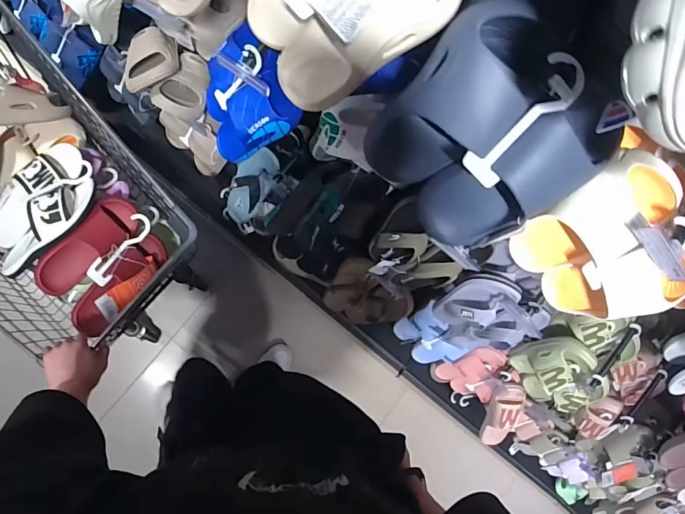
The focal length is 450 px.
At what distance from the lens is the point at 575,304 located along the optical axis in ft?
1.974

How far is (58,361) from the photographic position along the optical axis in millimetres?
577

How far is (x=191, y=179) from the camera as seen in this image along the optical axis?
4.300ft

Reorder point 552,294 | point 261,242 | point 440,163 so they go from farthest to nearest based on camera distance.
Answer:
point 261,242 > point 552,294 > point 440,163

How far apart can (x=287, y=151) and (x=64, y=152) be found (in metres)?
0.513

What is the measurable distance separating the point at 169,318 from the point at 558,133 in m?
1.272

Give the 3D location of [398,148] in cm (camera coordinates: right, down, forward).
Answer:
(7.2, -12.9, 53.7)

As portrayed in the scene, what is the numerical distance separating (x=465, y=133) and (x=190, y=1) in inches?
14.18

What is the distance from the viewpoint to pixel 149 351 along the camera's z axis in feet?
4.339

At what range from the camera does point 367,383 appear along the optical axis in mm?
1615

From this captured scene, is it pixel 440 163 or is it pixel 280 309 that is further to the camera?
pixel 280 309

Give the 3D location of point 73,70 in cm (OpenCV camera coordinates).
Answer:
(-69.3, -49.8, 95.4)

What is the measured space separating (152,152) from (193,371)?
752 mm

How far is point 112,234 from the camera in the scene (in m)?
0.719

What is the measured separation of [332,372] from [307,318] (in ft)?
0.721

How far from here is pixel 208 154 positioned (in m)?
1.050

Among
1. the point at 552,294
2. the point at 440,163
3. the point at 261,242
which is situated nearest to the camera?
the point at 440,163

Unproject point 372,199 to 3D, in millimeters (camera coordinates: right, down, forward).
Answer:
(63, -114, 901)

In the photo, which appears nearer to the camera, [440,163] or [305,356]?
[440,163]

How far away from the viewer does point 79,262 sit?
69.4 cm

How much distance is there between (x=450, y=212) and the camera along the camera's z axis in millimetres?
554

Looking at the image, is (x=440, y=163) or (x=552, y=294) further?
(x=552, y=294)

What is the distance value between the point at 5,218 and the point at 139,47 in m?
0.452
